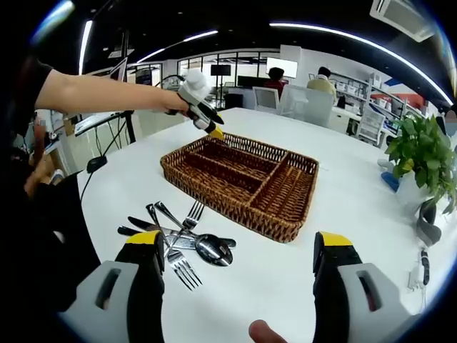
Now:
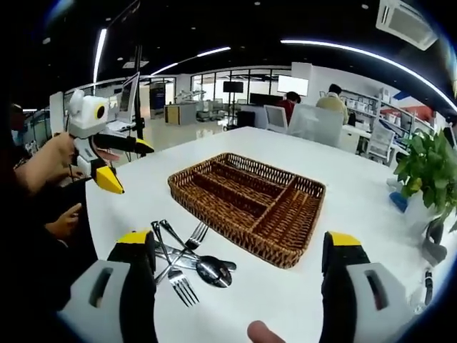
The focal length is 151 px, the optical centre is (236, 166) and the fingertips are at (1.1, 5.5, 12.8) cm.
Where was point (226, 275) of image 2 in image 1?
[226, 253]
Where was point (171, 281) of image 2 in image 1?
[172, 264]
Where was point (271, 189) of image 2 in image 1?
[265, 164]
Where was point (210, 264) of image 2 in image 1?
[209, 242]
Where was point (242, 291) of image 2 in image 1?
[242, 268]
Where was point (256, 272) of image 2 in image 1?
[255, 248]
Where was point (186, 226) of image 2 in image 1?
[181, 205]
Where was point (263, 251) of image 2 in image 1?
[261, 225]
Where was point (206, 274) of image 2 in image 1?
[206, 254]
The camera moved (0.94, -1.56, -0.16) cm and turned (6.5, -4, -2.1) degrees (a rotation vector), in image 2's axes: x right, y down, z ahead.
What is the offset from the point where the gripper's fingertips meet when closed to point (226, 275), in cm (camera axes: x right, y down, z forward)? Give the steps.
In image 1: (226, 253)
Lens distortion: too large to triangulate
Estimated depth ~ 19.3 cm
Right of the camera ~ -1.7 cm
Down from the camera ~ 17.3 cm
Offset = (right, down, depth) - fingertips = (-1.7, 17.3, 19.3) - (1.1, 5.5, 12.8) = (-2.8, 11.8, 6.5) cm
If I closed now, would that point be between the fingertips? no
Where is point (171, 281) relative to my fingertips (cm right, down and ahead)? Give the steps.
In image 1: (172, 264)
Lens distortion: too large to triangulate
Estimated depth ~ 16.7 cm
Right of the camera ~ -10.1 cm
Down from the camera ~ 17.9 cm
Offset = (right, down, depth) - fingertips = (-10.1, 17.9, 16.7) - (1.1, 5.5, 12.8) = (-11.2, 12.4, 3.9) cm
If I closed now, would that point be between the fingertips? no
